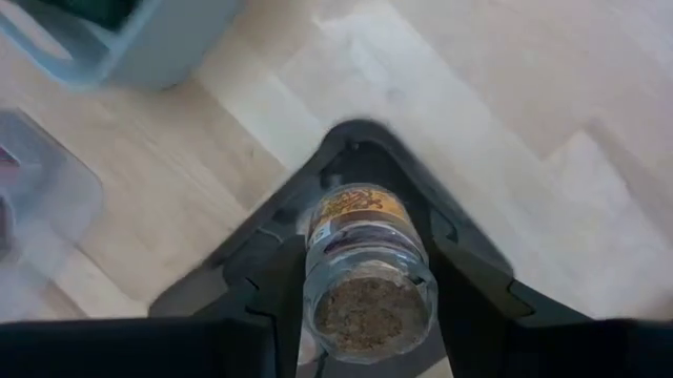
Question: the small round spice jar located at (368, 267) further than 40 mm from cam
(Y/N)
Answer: Y.

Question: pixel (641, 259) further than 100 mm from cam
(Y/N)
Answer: Y.

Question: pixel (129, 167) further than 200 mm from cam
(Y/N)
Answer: Y.

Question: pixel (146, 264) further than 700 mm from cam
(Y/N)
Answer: N.

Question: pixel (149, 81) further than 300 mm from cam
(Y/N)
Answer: N.

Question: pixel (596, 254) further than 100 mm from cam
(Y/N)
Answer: Y.

